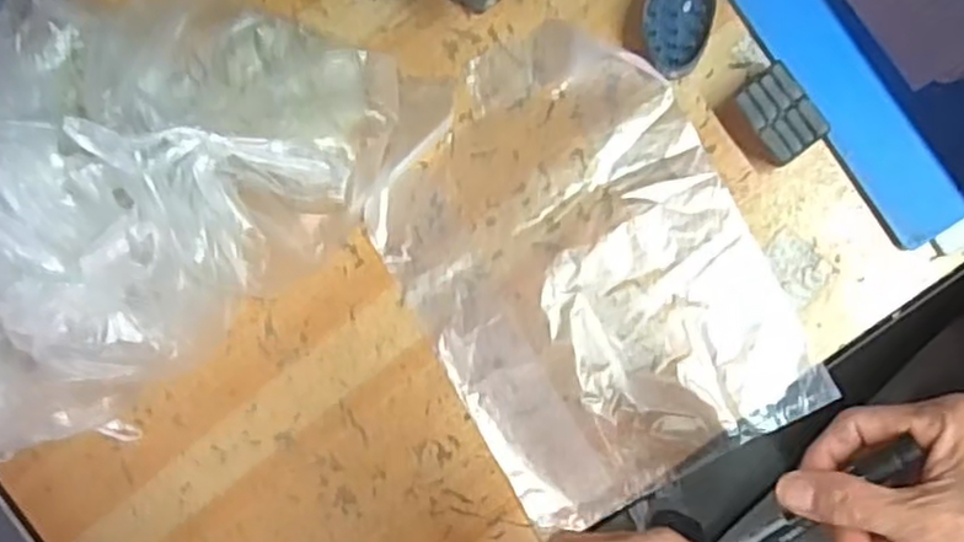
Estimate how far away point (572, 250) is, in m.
0.618
